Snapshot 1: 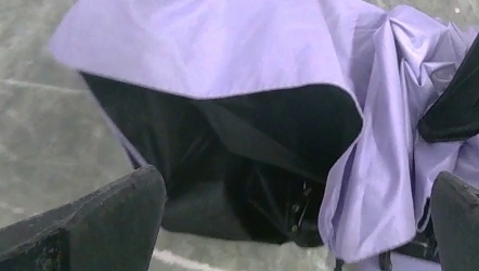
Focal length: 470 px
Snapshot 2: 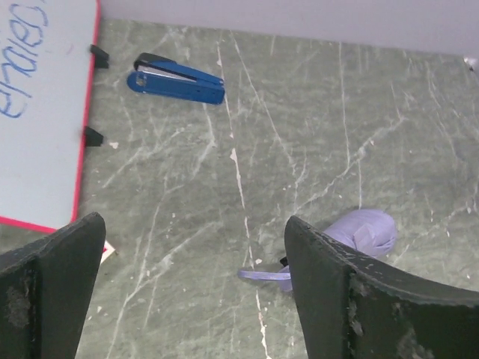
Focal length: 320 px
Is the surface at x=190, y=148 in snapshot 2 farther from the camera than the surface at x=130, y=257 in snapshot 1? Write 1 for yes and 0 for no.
1
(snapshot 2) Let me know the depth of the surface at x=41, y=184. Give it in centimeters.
Approx. 34.3cm
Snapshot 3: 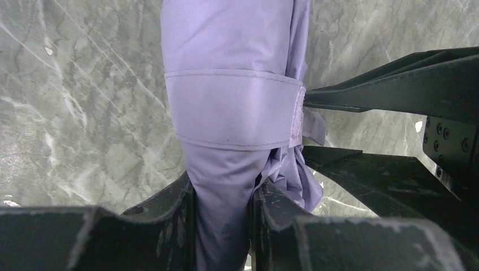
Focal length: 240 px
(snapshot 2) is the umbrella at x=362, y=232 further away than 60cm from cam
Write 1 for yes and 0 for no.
0
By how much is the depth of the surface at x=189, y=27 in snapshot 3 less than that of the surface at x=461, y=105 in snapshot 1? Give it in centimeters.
12.5cm
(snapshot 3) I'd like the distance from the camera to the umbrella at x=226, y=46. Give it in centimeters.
Approx. 8.8cm
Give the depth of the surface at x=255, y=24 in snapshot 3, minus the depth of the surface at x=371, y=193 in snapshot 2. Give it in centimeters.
-45.5cm
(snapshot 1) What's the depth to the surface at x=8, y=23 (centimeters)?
Approx. 32.1cm
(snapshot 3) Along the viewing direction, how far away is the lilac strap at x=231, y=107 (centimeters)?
Approx. 9.0cm
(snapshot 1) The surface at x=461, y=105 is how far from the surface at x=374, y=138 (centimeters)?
Approx. 5.1cm
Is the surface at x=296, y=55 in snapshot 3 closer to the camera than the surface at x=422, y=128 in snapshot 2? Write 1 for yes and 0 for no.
1
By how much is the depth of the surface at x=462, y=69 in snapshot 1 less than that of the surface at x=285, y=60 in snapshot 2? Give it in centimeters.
41.5cm
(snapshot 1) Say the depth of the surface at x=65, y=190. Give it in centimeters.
Approx. 28.8cm
